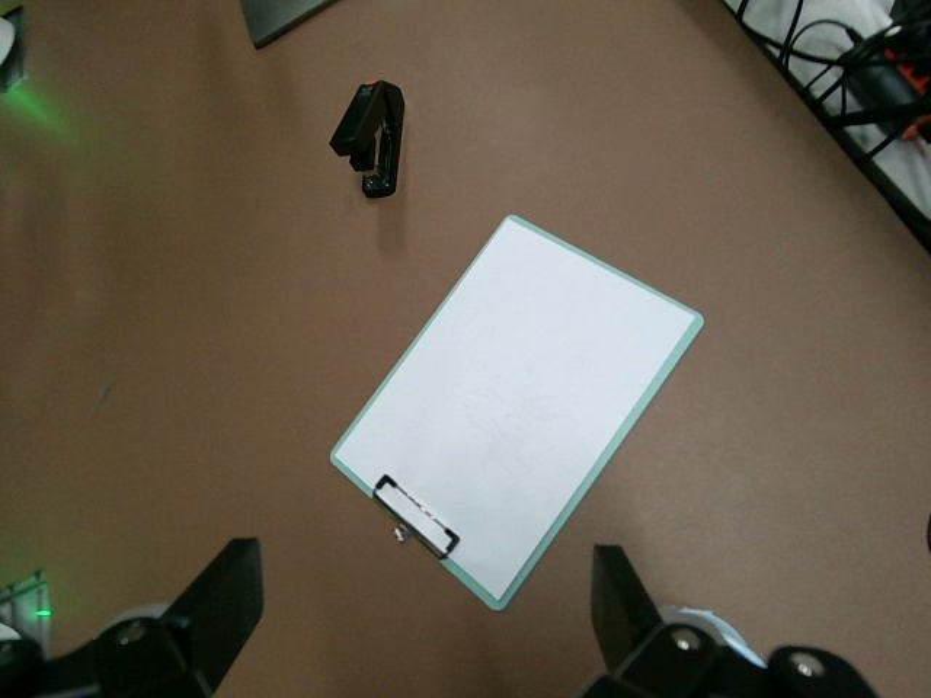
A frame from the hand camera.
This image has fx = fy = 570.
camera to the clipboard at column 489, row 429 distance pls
51.7 centimetres
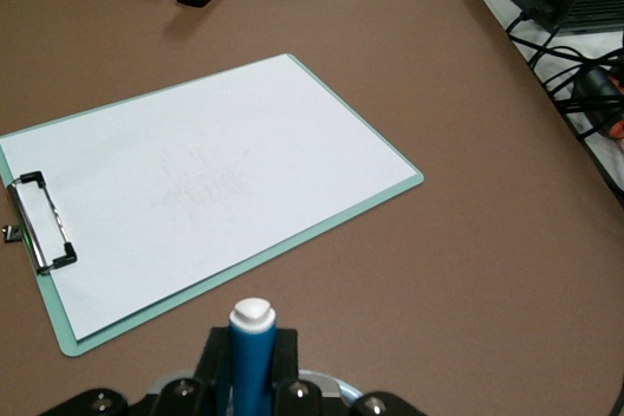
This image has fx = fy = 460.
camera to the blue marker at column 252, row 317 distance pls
14.9 centimetres
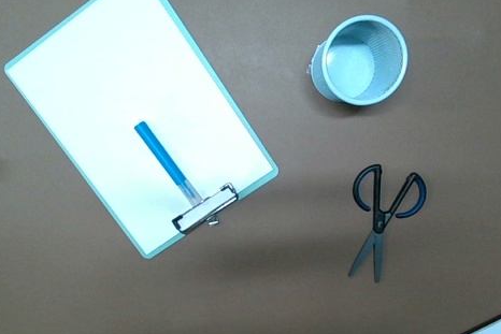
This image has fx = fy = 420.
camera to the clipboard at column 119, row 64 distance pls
52.5 centimetres
